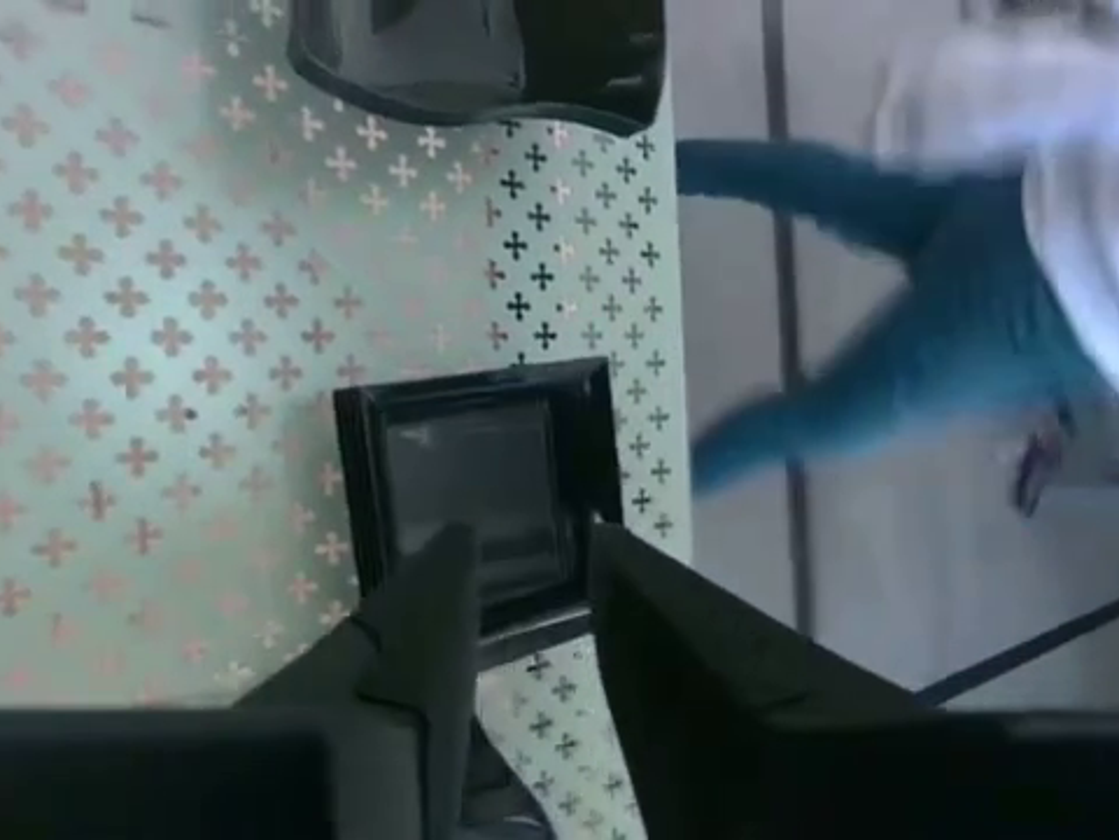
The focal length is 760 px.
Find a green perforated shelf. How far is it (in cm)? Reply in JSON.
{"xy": [68, 351], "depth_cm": 14.3}
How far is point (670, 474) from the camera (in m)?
0.222
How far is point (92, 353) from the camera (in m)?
0.145
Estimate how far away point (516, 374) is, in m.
0.165
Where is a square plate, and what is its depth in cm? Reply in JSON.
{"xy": [474, 495], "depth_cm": 16.2}
